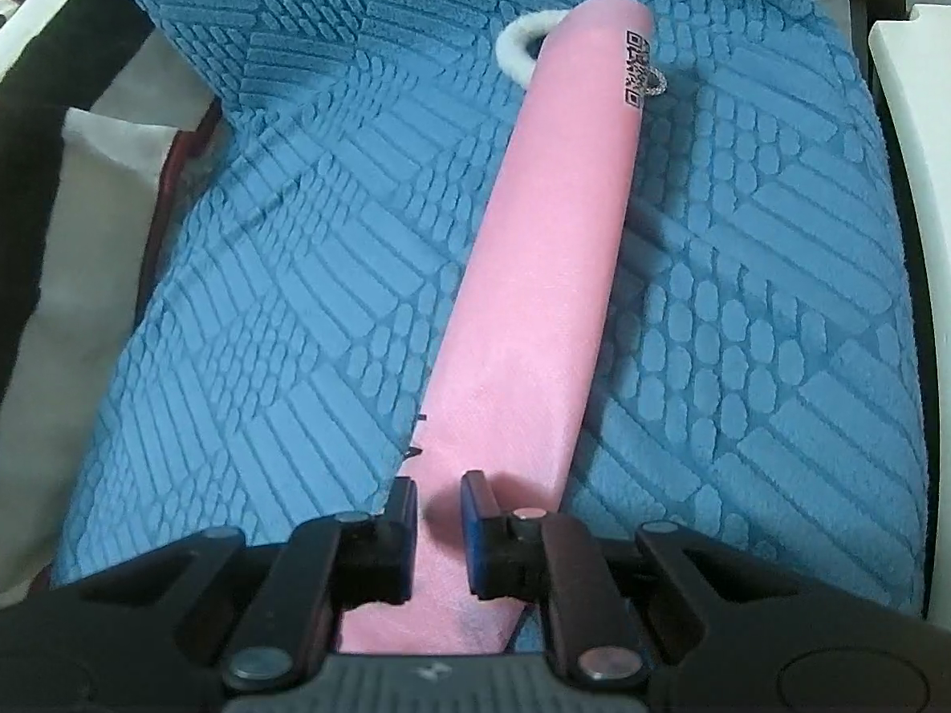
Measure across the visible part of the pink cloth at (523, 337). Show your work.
True span: about 4.0 cm
Opposite edges: (452, 313), (594, 362)
Apparent span = sqrt((594 - 452)^2 + (362 - 313)^2) = 150 px
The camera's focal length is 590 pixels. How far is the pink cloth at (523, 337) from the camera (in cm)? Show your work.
Depth = focal length * true span / apparent span = 590 * 4.0 / 150 = 15.7 cm
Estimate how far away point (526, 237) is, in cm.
15.4
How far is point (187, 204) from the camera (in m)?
0.33
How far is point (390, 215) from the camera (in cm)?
24.5
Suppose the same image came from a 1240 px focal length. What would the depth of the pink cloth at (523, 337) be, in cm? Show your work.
Depth = focal length * true span / apparent span = 1240 * 4.0 / 150 = 33.1 cm
